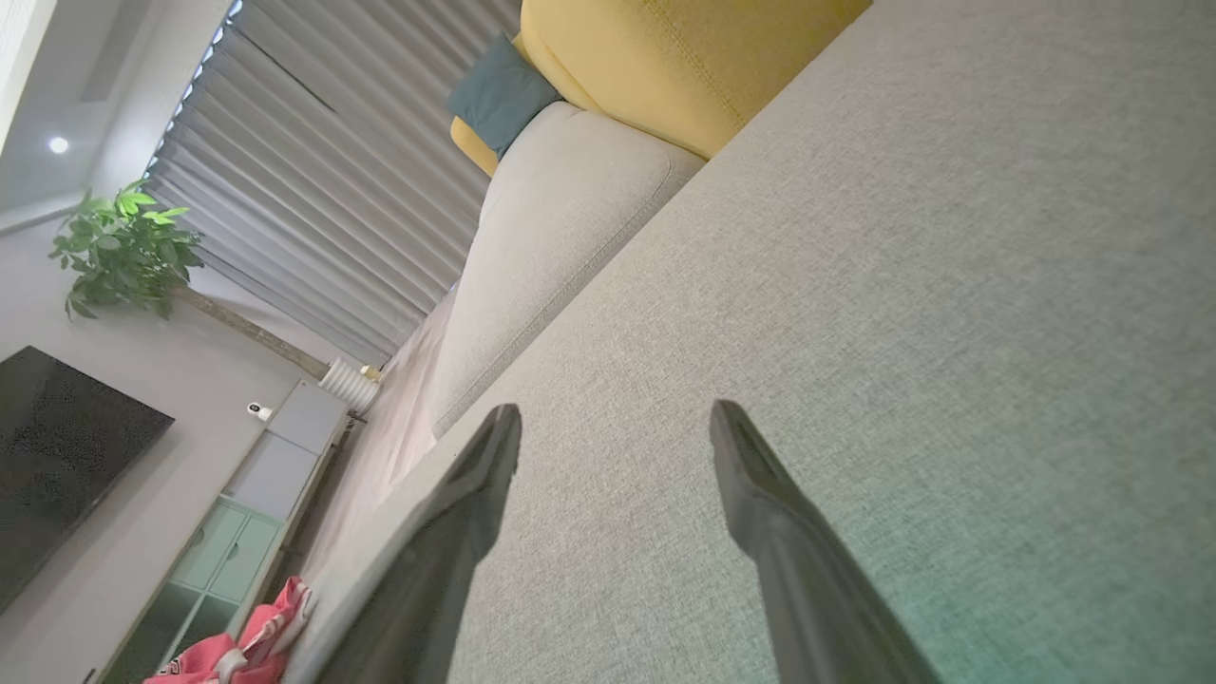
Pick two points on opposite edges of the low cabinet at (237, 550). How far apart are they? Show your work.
True size ~ 36.3 cm
Endpoints: (197, 526), (270, 571)
Size in pixels = sqrt((270 - 197)**2 + (571 - 526)**2) = 86 px
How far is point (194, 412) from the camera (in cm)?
258.5
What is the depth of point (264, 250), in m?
3.44
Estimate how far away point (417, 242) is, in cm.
361.1
